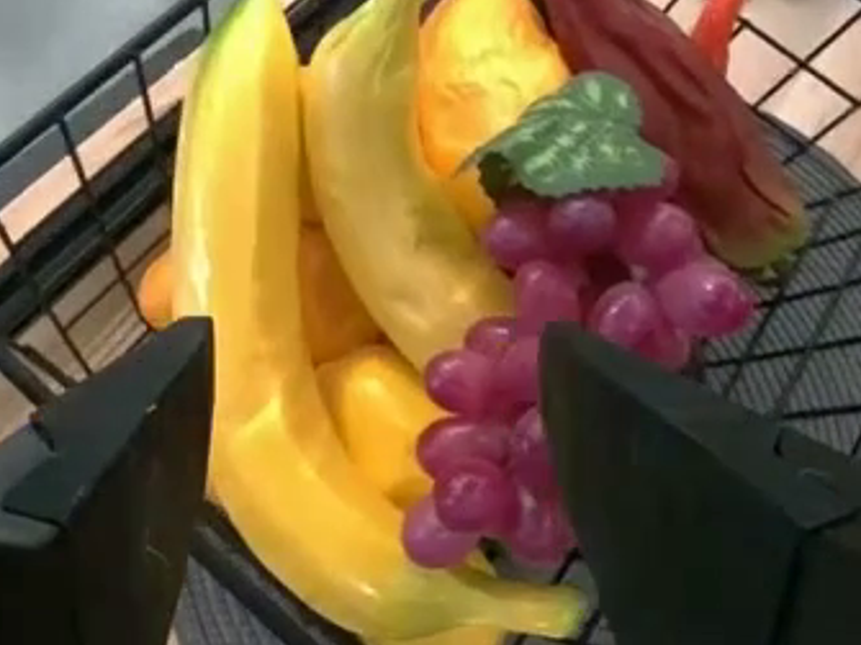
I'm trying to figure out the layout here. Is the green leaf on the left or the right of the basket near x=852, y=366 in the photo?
left
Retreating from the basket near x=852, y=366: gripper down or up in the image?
up
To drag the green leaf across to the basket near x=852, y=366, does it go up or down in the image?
down
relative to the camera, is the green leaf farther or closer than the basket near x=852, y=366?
closer
